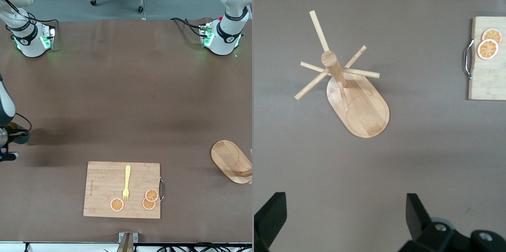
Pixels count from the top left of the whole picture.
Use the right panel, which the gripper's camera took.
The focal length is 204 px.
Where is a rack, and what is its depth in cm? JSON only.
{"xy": [357, 100], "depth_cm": 60.5}
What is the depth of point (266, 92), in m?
0.611
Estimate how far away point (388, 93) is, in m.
0.614
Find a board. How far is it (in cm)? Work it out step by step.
Pixel: (498, 68)
Edges: (494, 17), (494, 100)
Apparent size = 100 - 17 = 83 px
Real size ≈ 24.0 cm
Distance from the camera = focal length × real size / apparent size = 204 × 24.0 / 83 = 59.0 cm
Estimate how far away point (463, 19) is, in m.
0.598
